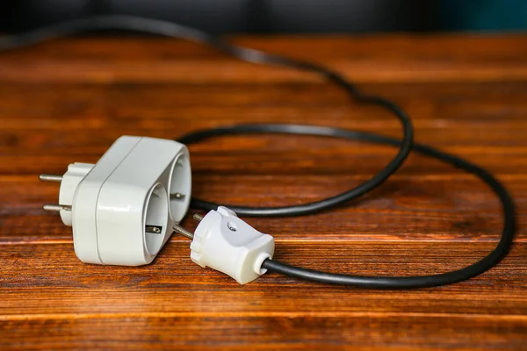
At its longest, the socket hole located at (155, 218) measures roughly 39mm.
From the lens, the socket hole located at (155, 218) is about 529mm away.
